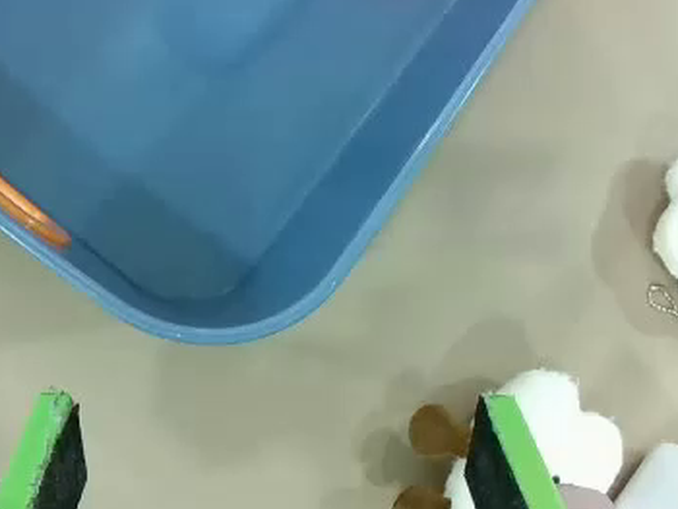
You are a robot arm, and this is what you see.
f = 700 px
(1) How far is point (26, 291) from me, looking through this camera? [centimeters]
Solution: 23.0 centimeters
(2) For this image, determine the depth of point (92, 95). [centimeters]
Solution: 23.2 centimeters
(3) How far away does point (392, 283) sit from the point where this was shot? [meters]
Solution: 0.267 meters
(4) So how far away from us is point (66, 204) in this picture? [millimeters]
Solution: 229 millimeters
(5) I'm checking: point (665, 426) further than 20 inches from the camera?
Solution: No
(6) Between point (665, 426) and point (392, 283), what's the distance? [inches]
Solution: 6.1 inches
